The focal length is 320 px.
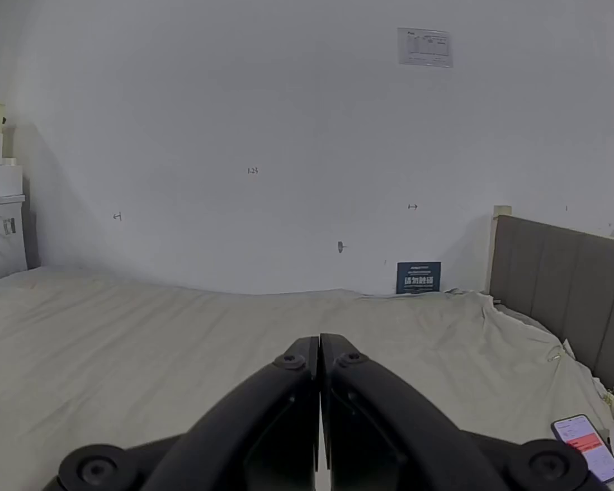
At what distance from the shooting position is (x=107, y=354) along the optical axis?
0.657 m

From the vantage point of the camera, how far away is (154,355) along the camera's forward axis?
698 mm

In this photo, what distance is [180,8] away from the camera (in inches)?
41.58

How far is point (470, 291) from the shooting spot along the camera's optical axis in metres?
1.081

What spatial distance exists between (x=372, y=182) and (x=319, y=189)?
0.202 meters

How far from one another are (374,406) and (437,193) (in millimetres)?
1182

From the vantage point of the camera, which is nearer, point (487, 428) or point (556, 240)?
point (487, 428)

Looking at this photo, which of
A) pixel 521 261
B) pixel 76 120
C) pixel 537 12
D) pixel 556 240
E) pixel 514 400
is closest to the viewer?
pixel 514 400

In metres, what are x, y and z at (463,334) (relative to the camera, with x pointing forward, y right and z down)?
(0.775, 0.414, 0.252)

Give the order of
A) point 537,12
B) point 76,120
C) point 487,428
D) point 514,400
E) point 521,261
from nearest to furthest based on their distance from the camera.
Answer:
point 487,428 < point 514,400 < point 521,261 < point 537,12 < point 76,120

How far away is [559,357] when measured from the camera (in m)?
0.552

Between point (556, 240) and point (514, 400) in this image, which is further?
point (556, 240)

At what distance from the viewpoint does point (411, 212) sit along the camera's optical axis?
3.772 ft

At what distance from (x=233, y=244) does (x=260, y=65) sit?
0.708m

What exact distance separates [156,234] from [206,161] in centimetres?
38.4

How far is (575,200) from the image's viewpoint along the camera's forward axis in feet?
3.481

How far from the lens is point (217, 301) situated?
109.7 cm

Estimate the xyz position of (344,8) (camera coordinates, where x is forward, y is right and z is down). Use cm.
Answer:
(100.6, 14.0, -92.5)

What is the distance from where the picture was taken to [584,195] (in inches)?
41.36

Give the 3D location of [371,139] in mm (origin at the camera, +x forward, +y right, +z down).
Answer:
(1110, 236, -389)

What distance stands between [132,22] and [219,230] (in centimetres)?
107.4

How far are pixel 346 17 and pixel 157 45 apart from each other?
0.825 metres

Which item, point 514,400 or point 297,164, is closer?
point 514,400
